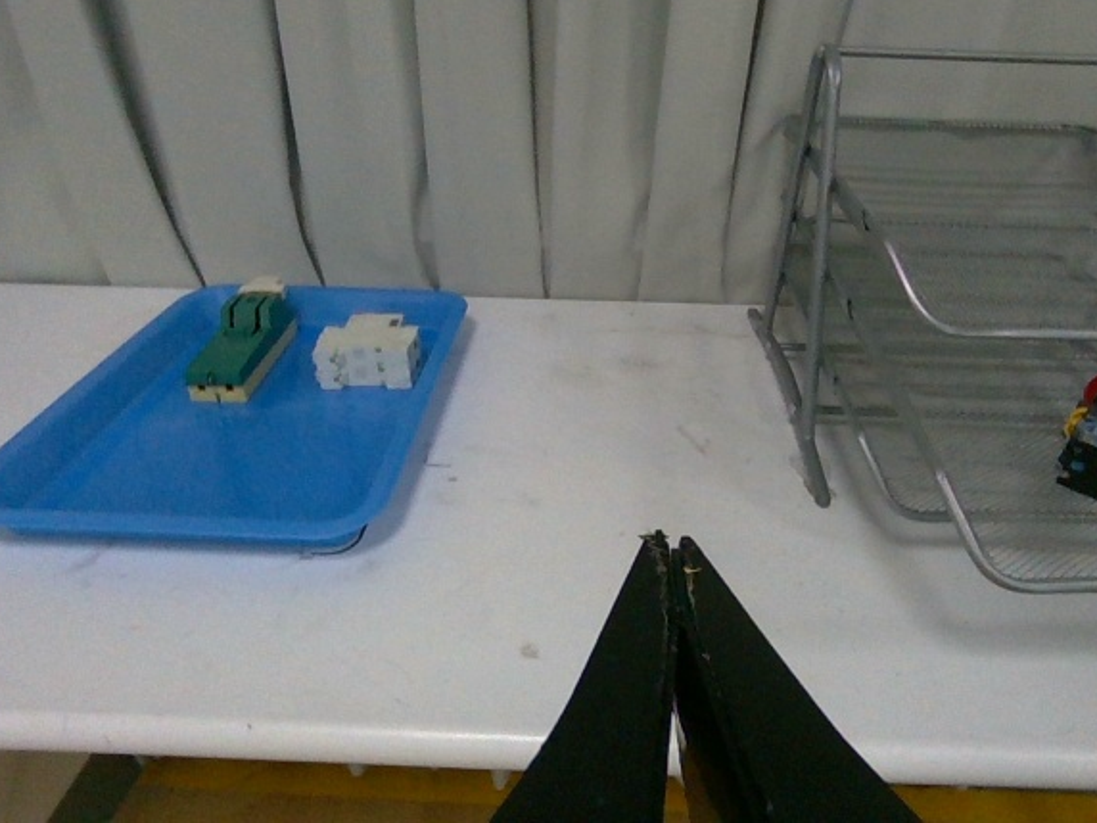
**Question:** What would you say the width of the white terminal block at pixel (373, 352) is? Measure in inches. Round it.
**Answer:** 3 inches.

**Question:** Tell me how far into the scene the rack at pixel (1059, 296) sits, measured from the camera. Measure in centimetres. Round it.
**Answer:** 62 centimetres.

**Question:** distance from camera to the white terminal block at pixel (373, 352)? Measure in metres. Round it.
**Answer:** 0.61 metres.

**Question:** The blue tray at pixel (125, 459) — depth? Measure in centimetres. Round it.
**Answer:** 53 centimetres.

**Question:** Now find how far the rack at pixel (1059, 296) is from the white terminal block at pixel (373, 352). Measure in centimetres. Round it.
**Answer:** 56 centimetres.

